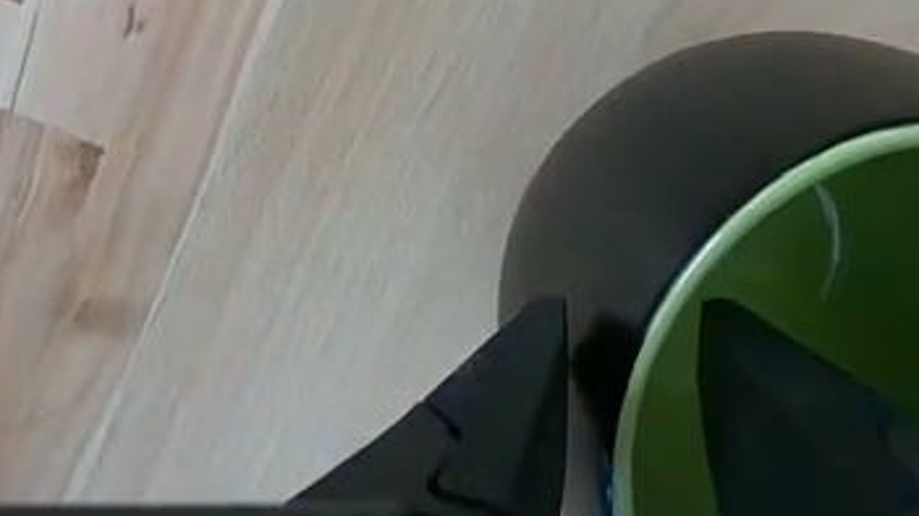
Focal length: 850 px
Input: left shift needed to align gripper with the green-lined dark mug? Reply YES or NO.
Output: NO
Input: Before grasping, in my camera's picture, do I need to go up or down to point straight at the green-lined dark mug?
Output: up
